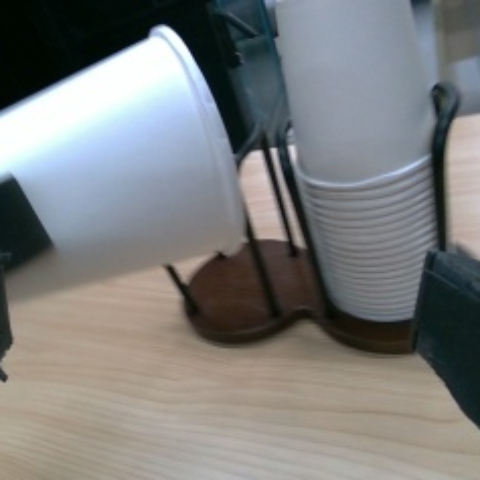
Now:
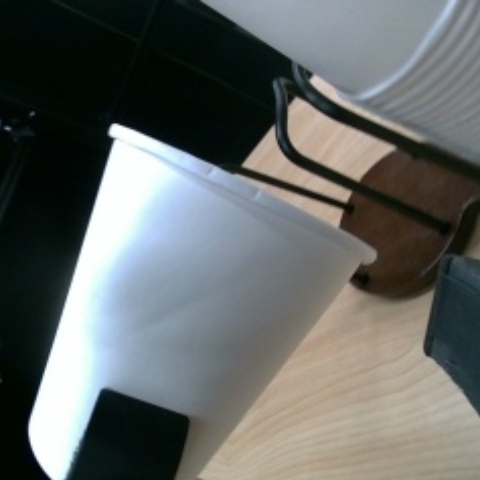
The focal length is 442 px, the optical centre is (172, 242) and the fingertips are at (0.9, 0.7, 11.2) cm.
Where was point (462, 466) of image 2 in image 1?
[169, 476]
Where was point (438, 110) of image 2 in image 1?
[341, 229]
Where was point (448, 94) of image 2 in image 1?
[356, 223]
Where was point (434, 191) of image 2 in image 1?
[287, 285]
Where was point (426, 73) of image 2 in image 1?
[357, 199]
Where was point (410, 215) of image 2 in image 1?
[262, 289]
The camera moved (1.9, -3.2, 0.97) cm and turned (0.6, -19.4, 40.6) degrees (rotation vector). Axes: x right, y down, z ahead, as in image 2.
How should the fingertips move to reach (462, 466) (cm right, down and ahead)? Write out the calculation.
Match in image 1: (169, 476)
Lens distortion: small
With the camera's turn undone = (169, 476) rotated by (-0.6, 19.4, -40.6) degrees = (493, 394)
Disparity in y = 394 - 466 = -72 px
Pixels from centre = 394 - 242 = 152 px
Depth = (focal length × move down - pixels from centre × move ahead) / disparity = (442 × (-3.2) - 152 × 0.97) / (-72) = (-1414.4 - 147.44) / (-72) = -1561.84 / (-72) = 21.7 cm
Right of the camera ≈ 14.4 cm
Down from the camera ≈ 11.2 cm
From the fingertips = (right, down, depth) - fingertips = (14.4, 11.2, 21.7) - (0.9, 0.7, 11.2) = (13.5, 10.5, 10.5) cm
Between the fingers? no
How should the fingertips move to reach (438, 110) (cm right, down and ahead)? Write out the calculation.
Match in image 1: (341, 229)
Lens distortion: small
With the camera's turn undone = (341, 229) rotated by (-0.6, 19.4, -40.6) degrees = (469, 45)
Disparity in y = 45 - 110 = -65 px
Pixels from centre = 45 - 242 = -197 px
Depth = (focal length × move down - pixels from centre × move ahead) / disparity = (442 × (-3.2) - (-197) × 0.97) / (-65) = (-1414.4 - (-191.09)) / (-65) = -1223.31 / (-65) = 18.8 cm
Right of the camera = (x - centre x) × depth / focal length = (438 - 172) × 18.8 / 442 = 11.3 cm
Down from the camera = (y - centre y) × depth / focal length = (110 - 242) × 18.8 / 442 = -5.6 cm
From the fingertips = (right, down, depth) - fingertips = (11.3, -5.6, 18.8) - (0.9, 0.7, 11.2) = (10.4, -6.3, 7.6) cm
Between the fingers? no
